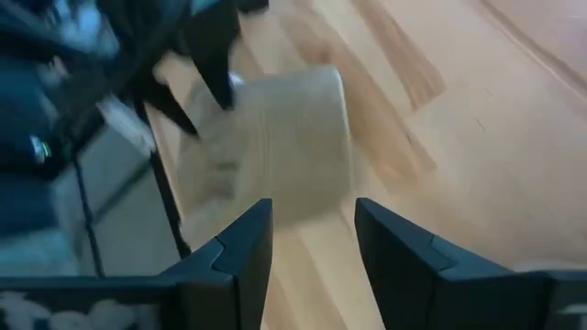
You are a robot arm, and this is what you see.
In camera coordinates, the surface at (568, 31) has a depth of 0.200 metres.
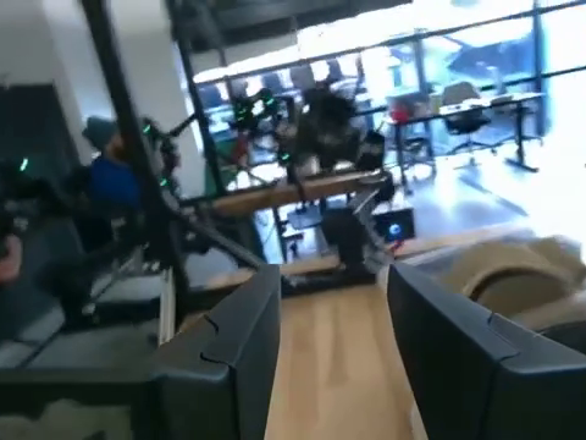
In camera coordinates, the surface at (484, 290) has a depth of 0.370 metres.
